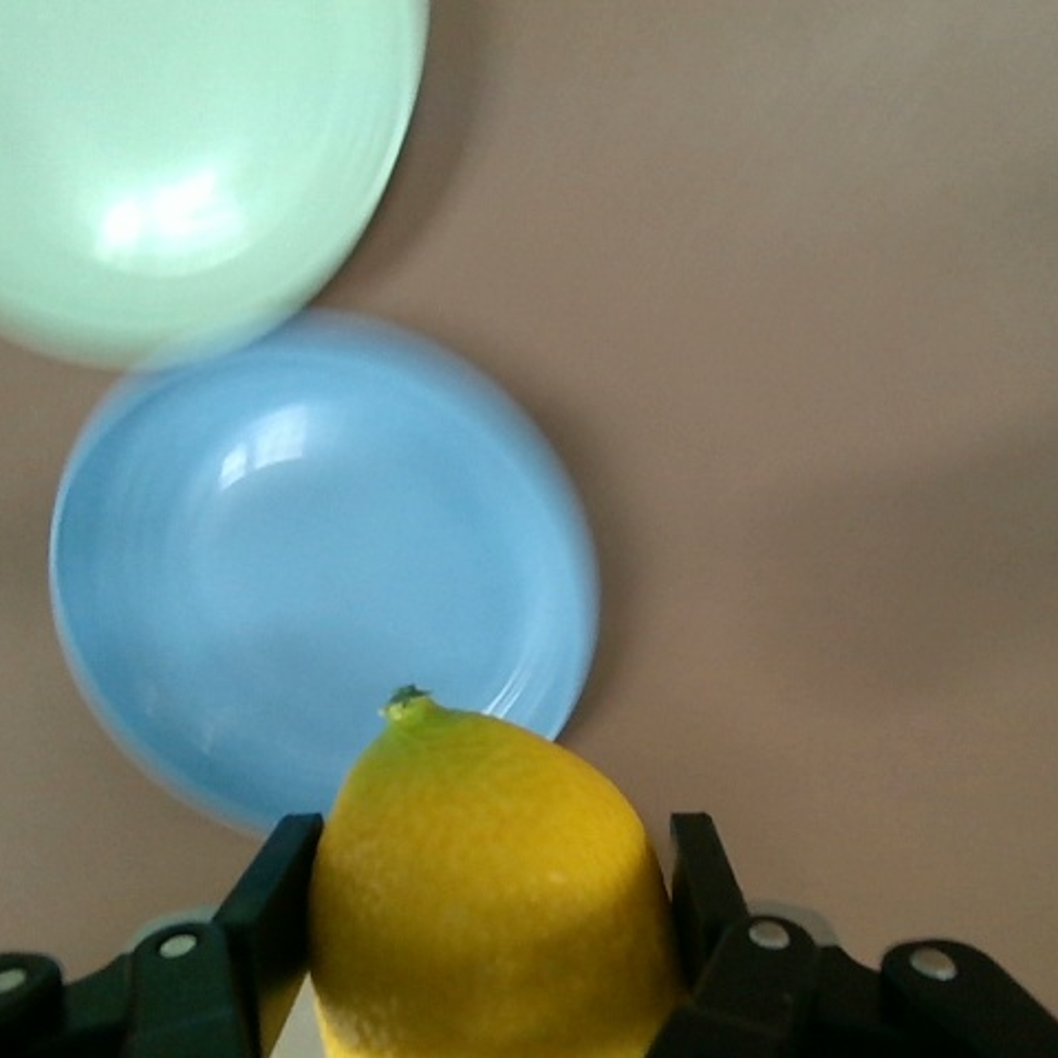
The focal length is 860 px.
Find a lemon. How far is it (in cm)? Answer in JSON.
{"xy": [492, 913], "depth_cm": 12.0}
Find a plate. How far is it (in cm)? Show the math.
Location: (311, 519)
Edge pixels: (62, 645), (569, 480)
Apparent size = √((569 - 62)² + (645 - 480)²) = 533 px
Actual size ≈ 19.8 cm
Distance = focal length × actual size / apparent size = 860 × 19.8 / 533 = 31.9 cm
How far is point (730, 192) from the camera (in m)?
0.278
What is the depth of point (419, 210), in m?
0.288
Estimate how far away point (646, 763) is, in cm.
34.4
